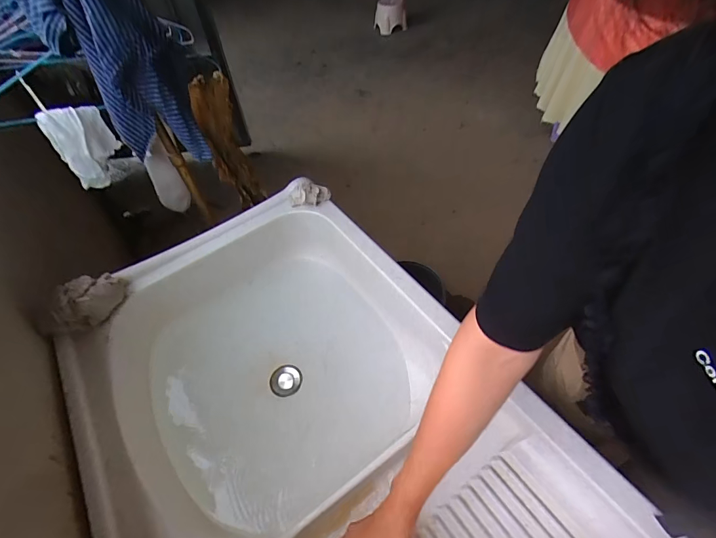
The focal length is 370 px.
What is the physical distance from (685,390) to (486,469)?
1.067ft

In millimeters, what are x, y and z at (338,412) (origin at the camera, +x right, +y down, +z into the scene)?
(-38, 281, 728)

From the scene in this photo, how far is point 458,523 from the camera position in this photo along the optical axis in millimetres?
511

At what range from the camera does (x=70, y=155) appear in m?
0.69

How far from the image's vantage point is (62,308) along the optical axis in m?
0.63

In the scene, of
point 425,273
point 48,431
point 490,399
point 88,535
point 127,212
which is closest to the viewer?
point 490,399

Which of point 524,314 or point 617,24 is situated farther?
point 617,24

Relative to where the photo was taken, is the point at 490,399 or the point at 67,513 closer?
the point at 490,399

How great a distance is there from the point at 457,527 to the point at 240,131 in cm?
211.8

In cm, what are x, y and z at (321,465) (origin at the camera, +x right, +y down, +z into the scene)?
(-6.4, 34.3, 64.8)

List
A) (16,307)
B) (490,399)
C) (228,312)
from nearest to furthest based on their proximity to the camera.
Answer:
(490,399) → (16,307) → (228,312)

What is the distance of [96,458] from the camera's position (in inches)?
20.88

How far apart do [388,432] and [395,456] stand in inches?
4.76

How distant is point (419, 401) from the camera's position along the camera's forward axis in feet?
2.22

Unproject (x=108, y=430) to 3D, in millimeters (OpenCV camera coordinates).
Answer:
(-381, 246, 566)

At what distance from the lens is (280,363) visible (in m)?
0.79

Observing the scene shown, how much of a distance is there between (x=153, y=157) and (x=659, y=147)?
114.4 centimetres

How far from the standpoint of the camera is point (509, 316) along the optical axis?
37.2cm

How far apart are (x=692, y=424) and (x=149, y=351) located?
83.5 centimetres

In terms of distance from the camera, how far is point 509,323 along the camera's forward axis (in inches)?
14.73

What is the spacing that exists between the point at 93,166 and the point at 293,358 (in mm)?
542

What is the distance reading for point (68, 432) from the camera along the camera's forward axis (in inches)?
21.49

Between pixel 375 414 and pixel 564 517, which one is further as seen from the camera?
pixel 375 414
